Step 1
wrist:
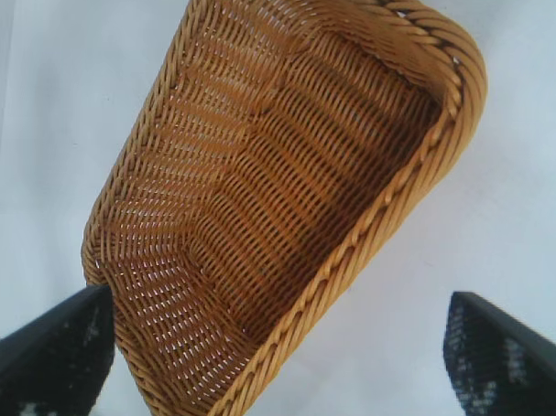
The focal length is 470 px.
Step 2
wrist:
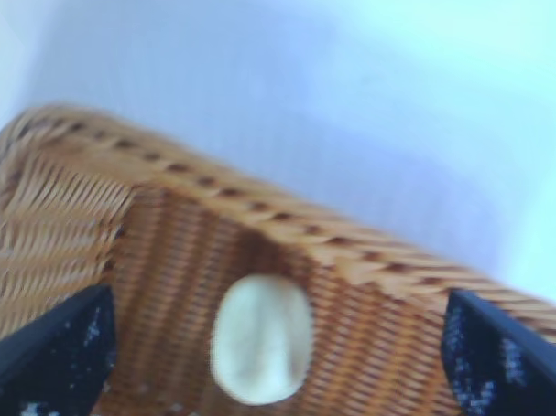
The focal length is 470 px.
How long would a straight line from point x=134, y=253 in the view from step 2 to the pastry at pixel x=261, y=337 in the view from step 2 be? 8.8cm
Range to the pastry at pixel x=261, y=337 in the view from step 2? 25.0cm
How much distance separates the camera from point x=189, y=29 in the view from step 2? 25.8cm
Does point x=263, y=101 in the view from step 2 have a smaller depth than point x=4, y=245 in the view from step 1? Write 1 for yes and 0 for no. 1
